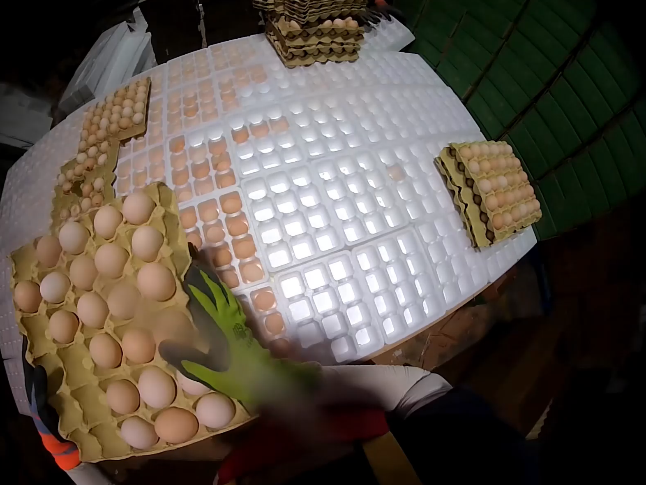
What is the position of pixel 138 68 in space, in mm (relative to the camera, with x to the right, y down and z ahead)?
(-1636, -1629, 1412)

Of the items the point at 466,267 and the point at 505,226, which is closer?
the point at 505,226

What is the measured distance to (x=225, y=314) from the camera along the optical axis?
22.9 cm

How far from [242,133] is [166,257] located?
1.702 feet

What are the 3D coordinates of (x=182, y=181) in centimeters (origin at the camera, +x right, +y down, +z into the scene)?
(-36.0, -16.0, 56.5)

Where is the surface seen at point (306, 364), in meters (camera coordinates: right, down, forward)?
(-0.016, 0.131, 0.248)

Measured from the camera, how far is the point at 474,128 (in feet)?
2.564

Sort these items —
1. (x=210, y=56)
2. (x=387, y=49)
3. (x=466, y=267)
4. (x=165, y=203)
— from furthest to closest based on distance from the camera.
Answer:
(x=387, y=49)
(x=210, y=56)
(x=466, y=267)
(x=165, y=203)

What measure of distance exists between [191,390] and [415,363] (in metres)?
1.423

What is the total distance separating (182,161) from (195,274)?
1.549ft

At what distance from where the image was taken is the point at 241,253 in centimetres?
56.6

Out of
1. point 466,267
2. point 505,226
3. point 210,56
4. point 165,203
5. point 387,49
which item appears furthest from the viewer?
point 387,49

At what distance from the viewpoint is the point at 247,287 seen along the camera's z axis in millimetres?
510

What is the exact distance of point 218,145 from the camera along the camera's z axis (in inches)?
23.70

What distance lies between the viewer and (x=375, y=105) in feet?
2.364

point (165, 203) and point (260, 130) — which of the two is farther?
point (260, 130)

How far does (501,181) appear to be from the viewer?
55.1 cm

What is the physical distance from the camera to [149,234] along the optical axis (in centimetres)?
22.0

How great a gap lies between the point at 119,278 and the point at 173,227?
3.58 inches

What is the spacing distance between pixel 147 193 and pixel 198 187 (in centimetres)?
36.5

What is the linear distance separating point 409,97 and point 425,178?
0.350 metres

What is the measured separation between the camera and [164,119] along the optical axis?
59.6 cm

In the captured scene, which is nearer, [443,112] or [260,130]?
[260,130]
